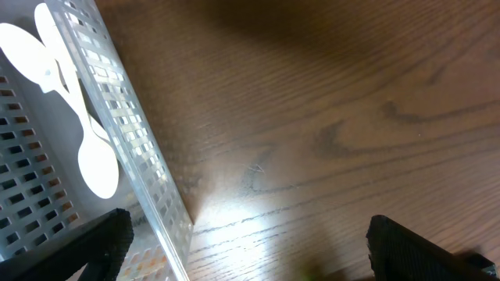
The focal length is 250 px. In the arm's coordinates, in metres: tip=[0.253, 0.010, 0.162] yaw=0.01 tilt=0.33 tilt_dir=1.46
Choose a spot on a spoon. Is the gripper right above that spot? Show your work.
Spoon: at (26, 53)
Where the gripper would land: (241, 155)
Gap right in the picture ≈ -0.200 m
Gap up in the picture ≈ 0.098 m
Picture right, in the arm's axes = (cos(yaw), sin(yaw)) = (cos(0.01), sin(0.01)) = (1.000, 0.010)
Picture up, in the arm's axes = (-sin(yaw), cos(yaw)) = (-0.010, 1.000)
Move = gap right × picture right + gap up × picture up = -0.200 × (1.000, 0.010) + 0.098 × (-0.010, 1.000) = (-0.201, 0.096) m
Goal = tip + move = (0.253, 0.010) + (-0.201, 0.096) = (0.052, 0.106) m
Length of the move = √((-0.201)² + 0.096²) = 0.223 m
Lined up (within 0.02 m)? 0.223 ≥ 0.02, so no
